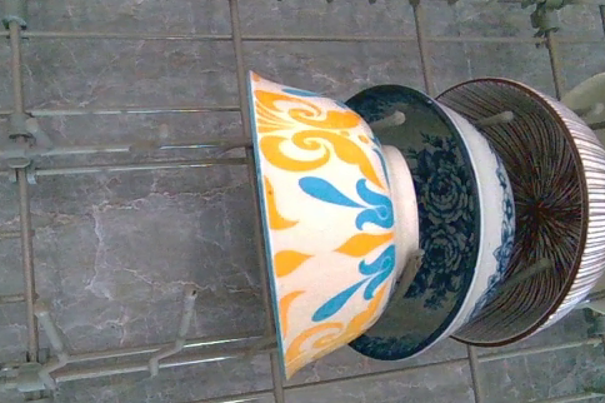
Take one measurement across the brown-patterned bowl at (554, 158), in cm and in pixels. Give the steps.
Real size ≈ 9.0 cm
Opposite edges: (524, 85), (541, 329)
Apparent size = √((541 - 524)² + (329 - 85)²) = 245 px
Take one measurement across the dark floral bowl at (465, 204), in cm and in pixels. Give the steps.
Real size ≈ 9.0 cm
Opposite edges: (429, 98), (433, 345)
Apparent size = √((433 - 429)² + (345 - 98)²) = 247 px
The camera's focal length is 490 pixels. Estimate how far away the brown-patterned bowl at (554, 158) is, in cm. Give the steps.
Depth = focal length · real size / apparent size = 490 · 9.0 / 245 = 18.0 cm
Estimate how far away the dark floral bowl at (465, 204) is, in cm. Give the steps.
Depth = focal length · real size / apparent size = 490 · 9.0 / 247 = 17.9 cm
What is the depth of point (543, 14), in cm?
30.3
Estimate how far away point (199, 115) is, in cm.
28.3
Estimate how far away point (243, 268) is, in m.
0.28
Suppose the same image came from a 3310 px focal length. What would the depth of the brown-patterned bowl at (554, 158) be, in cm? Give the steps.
Depth = focal length · real size / apparent size = 3310 · 9.0 / 245 = 121.6 cm
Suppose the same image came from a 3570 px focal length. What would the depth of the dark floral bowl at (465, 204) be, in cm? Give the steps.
Depth = focal length · real size / apparent size = 3570 · 9.0 / 247 = 130.1 cm
